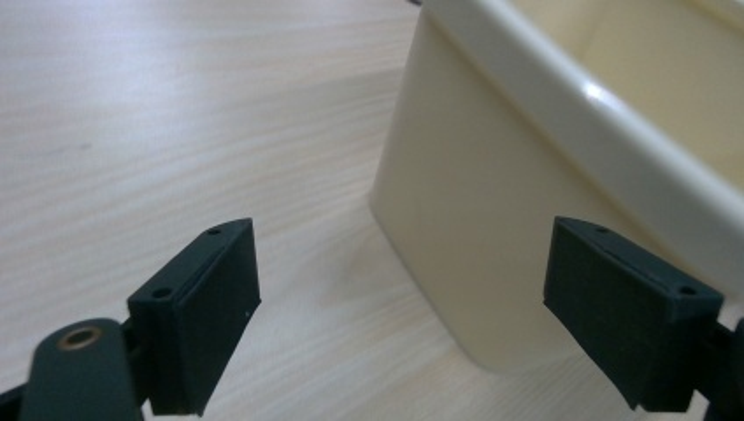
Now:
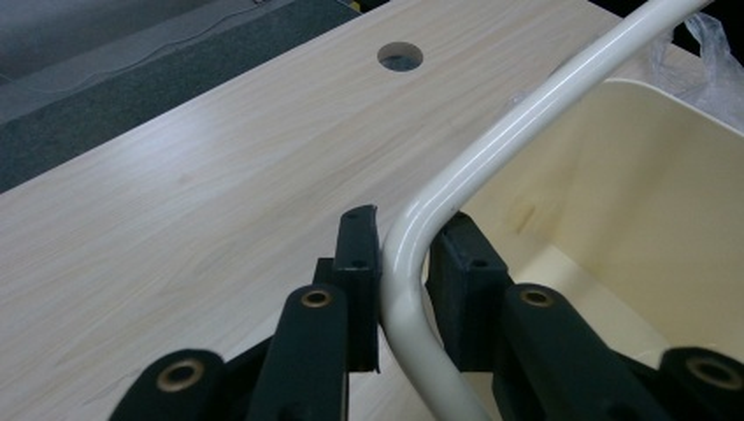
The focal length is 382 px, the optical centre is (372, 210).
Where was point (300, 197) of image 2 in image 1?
[300, 63]
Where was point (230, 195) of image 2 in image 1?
[231, 42]
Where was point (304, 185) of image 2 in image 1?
[306, 55]
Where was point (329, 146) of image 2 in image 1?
[337, 36]
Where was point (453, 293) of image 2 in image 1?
on the gripper
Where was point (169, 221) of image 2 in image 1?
[161, 43]
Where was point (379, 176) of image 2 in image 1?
[380, 70]
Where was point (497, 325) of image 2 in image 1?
on the gripper
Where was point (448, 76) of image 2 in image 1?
hidden
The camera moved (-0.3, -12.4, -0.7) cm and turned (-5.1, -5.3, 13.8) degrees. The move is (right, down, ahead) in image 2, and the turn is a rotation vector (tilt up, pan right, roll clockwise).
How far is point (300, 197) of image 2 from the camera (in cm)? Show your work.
Same point in image 1: (300, 63)
Lens distortion: small
Without the rotation = (300, 63) rotated by (5.1, 5.3, -13.8) degrees = (296, 44)
Shift in y = 44 - 197 = -153 px
Pixels from centre = 44 - 210 = -166 px
Depth = (focal length × move down - pixels from centre × move ahead) / shift = (382 × (-12.4) - (-166) × (-0.7)) / (-153) = (-4736.8 - 116.2) / (-153) = -4853 / (-153) = 31.7 cm
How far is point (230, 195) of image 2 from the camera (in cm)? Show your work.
Same point in image 1: (231, 42)
Lens distortion: small
Without the rotation = (231, 42) rotated by (5.1, 5.3, -13.8) degrees = (225, 42)
Shift in y = 42 - 195 = -153 px
Pixels from centre = 42 - 210 = -168 px
Depth = (focal length × move down - pixels from centre × move ahead) / shift = (382 × (-12.4) - (-168) × (-0.7)) / (-153) = (-4736.8 - 117.6) / (-153) = -4854.4 / (-153) = 31.7 cm
